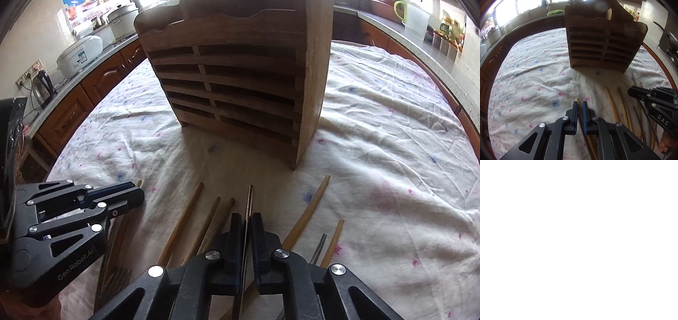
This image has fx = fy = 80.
The distance of pixel column 591, row 55 from the floral tablecloth at column 536, row 73 is about 14.5 cm.
For pixel column 611, row 52 versus the floral tablecloth at column 536, row 73, the deeper object is the floral tablecloth at column 536, row 73.
Of pixel column 623, row 89 and pixel column 580, row 25, the one in front from the camera's view is pixel column 580, row 25.
Measured from the camera, pixel column 591, row 55 is 15.4 cm away.
